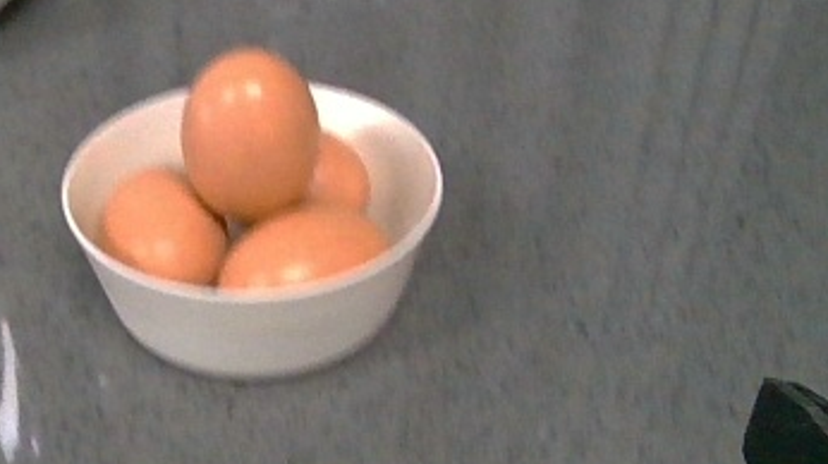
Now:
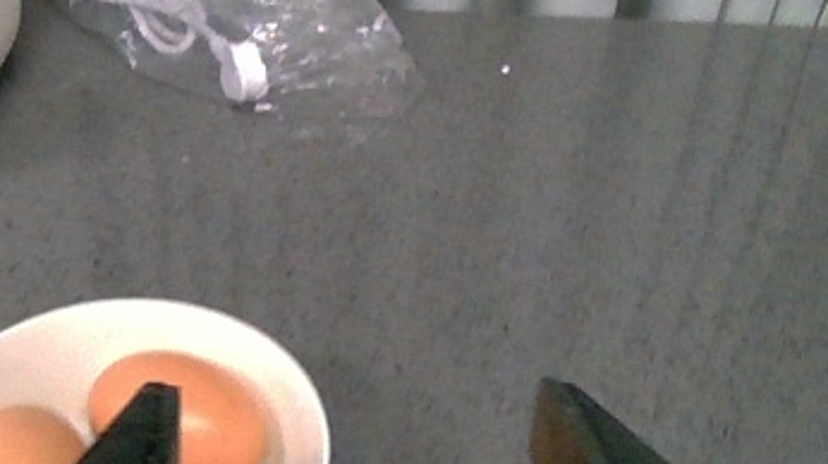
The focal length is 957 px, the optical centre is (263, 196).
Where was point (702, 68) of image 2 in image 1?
out of view
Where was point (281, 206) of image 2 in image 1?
[328, 45]
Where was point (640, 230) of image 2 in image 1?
[654, 40]
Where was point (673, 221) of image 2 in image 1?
[683, 31]
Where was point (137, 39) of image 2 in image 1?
out of view
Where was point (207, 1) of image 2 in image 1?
out of view
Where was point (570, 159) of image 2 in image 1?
out of view
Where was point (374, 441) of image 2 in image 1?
[455, 200]
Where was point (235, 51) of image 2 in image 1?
out of view
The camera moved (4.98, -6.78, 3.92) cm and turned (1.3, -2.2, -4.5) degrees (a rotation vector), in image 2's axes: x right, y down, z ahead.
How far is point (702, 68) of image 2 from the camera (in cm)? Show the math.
Same point in image 1: out of view, so can't triangulate
Depth by eye ≈ 58.6 cm
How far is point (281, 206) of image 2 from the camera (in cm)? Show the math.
Same point in image 1: (328, 45)
Lens distortion: small
With the camera's turn undone = (328, 45) rotated by (-1.3, 2.2, 4.5) degrees = (376, 74)
Parallax in y = 74 - 206 = -132 px
Pixels from centre = 74 - 196 = -122 px
Depth = (focal length * move down - pixels from centre * move ahead) / parallax = (957 * (-6.78) - (-122) * 3.92) / (-132) = (-6488.46 - (-478.24)) / (-132) = -6010.22 / (-132) = 45.5 cm
